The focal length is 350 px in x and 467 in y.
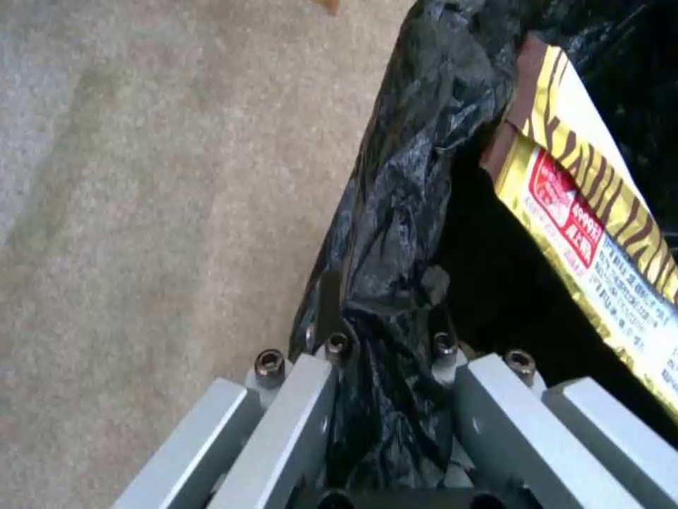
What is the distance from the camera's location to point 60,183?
0.39 m

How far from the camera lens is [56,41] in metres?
0.45

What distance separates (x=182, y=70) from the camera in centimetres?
48.4

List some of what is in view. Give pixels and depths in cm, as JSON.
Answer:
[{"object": "black liner", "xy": [385, 283], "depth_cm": 10.1}]

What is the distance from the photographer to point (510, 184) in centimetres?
10.7

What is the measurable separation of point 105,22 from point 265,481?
583mm

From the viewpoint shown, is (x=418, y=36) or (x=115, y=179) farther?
(x=115, y=179)

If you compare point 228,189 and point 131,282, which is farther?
point 228,189

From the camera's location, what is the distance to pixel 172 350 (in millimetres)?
371

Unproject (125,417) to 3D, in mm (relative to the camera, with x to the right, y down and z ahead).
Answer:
(-214, 118, 341)

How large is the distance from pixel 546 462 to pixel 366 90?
0.55 metres

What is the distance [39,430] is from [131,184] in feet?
0.69

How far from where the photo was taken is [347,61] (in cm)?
57.2

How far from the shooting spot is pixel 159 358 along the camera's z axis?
365 millimetres

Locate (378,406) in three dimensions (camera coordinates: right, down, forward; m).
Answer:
(0.010, 0.029, 0.091)

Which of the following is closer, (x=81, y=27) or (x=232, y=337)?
(x=232, y=337)

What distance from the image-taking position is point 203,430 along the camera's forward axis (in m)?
0.07

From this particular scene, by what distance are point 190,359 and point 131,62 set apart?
1.049 feet
